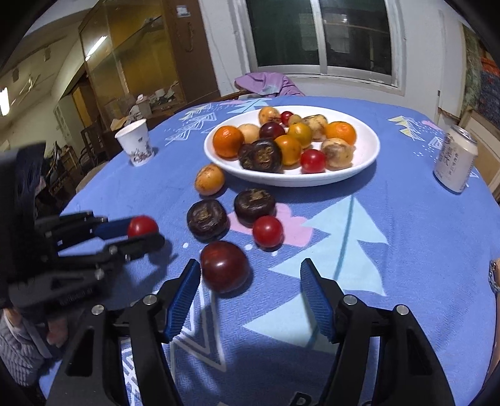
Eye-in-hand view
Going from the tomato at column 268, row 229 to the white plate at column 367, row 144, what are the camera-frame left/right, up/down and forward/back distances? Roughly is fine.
right 15 centimetres, then up 11 centimetres, then forward 7 centimetres
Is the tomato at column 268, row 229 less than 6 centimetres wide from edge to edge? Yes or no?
yes
